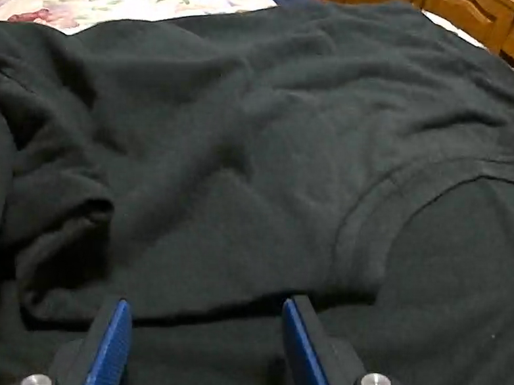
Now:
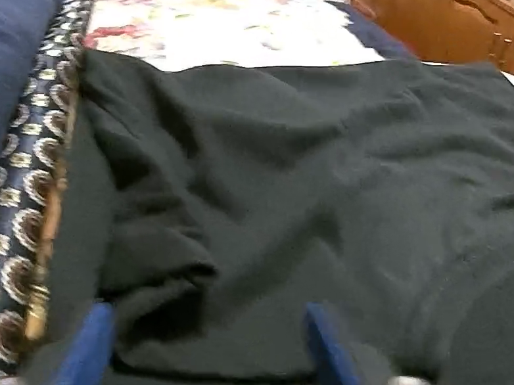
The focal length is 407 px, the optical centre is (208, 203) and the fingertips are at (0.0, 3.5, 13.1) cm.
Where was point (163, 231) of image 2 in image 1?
[59, 175]
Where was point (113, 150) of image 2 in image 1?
[12, 110]
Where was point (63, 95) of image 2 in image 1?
out of view
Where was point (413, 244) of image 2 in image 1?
[330, 168]
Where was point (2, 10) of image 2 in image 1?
out of view
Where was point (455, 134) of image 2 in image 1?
[368, 63]
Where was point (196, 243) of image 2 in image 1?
[92, 181]
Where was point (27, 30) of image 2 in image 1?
out of view
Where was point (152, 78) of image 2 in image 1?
[52, 40]
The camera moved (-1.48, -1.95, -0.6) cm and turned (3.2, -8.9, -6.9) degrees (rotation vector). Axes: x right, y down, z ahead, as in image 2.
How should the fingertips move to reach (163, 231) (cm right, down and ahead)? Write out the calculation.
Same point in image 1: (59, 175)
Lens distortion: small
Without the rotation = (59, 175) rotated by (-3.2, 8.9, 6.9) degrees = (130, 185)
Disparity in y = 185 - 231 = -46 px
Pixels from centre = 185 - 203 = -18 px
Depth = (focal length * move down - pixels from centre * move ahead) / disparity = (407 * (-1.95) - (-18) * (-0.6)) / (-46) = (-793.65 - 10.8) / (-46) = -804.45 / (-46) = 17.5 cm
Right of the camera = (x - centre x) * depth / focal length = (163 - 208) * 17.5 / 407 = -1.9 cm
Down from the camera = (y - centre y) * depth / focal length = (231 - 203) * 17.5 / 407 = 1.2 cm
Offset = (right, down, depth) - fingertips = (-1.9, 1.2, 17.5) - (0.0, 3.5, 13.1) = (-1.9, -2.3, 4.4) cm
Between the fingers? no
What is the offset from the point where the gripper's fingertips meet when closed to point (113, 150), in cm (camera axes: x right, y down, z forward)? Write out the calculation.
Same point in image 1: (12, 110)
Lens distortion: too large to triangulate
Depth by eye ≈ 20.6 cm
Right of the camera = (x - centre x) * depth / focal length = (113 - 208) * 20.6 / 407 = -4.8 cm
Down from the camera = (y - centre y) * depth / focal length = (150 - 203) * 20.6 / 407 = -2.7 cm
Offset = (right, down, depth) - fingertips = (-4.8, -2.7, 20.6) - (0.0, 3.5, 13.1) = (-4.8, -6.2, 7.5) cm
Between the fingers? no
